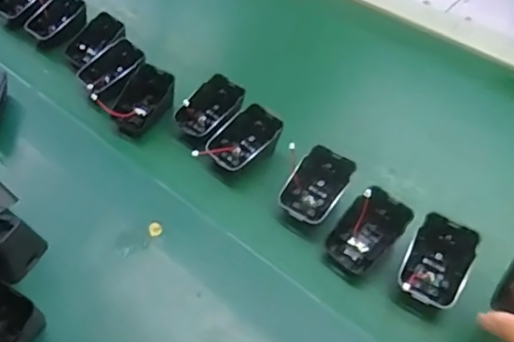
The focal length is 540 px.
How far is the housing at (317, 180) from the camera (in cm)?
46.2
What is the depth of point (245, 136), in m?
0.477
